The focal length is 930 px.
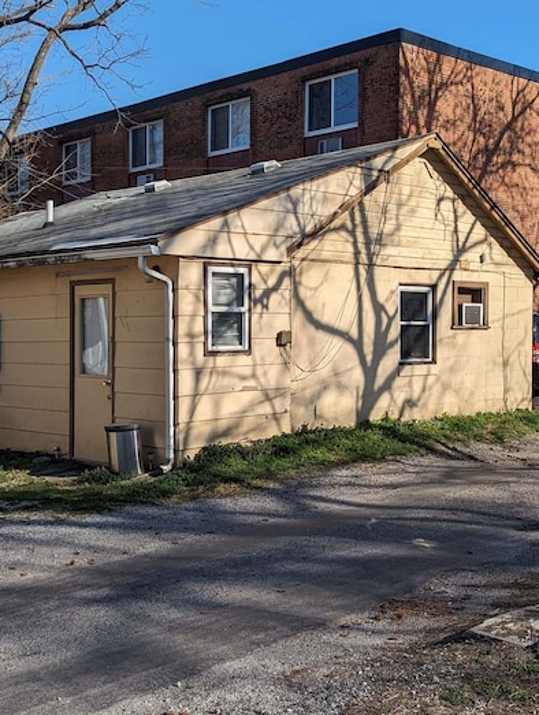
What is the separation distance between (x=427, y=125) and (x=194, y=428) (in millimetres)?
16475

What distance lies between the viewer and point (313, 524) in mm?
9197

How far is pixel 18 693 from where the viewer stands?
489cm

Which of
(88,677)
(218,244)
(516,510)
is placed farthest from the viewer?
(218,244)

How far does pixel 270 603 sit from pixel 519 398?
39.0 feet

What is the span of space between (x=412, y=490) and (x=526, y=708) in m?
6.47

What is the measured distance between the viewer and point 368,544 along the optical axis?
830 cm

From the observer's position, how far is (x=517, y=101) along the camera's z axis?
94.2ft

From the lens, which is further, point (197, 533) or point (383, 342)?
point (383, 342)

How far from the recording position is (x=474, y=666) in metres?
5.05

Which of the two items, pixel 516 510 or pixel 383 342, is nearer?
pixel 516 510

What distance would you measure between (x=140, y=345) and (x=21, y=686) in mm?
6855

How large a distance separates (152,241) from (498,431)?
7.13 metres

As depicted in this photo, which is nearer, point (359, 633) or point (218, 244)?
point (359, 633)

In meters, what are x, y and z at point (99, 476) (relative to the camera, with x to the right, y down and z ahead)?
(-2.05, 1.43, 11.12)

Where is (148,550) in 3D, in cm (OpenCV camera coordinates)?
(-106, 169, 813)

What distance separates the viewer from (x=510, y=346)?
56.7 ft

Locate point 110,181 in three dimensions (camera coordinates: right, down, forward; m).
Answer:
(-6.04, -6.70, 34.90)

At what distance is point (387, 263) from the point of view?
47.9 ft

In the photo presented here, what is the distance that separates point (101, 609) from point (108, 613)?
12 cm

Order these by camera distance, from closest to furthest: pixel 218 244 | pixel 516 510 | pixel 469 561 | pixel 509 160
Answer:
pixel 469 561
pixel 516 510
pixel 218 244
pixel 509 160

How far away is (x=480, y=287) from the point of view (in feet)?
54.1

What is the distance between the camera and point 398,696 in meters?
4.69
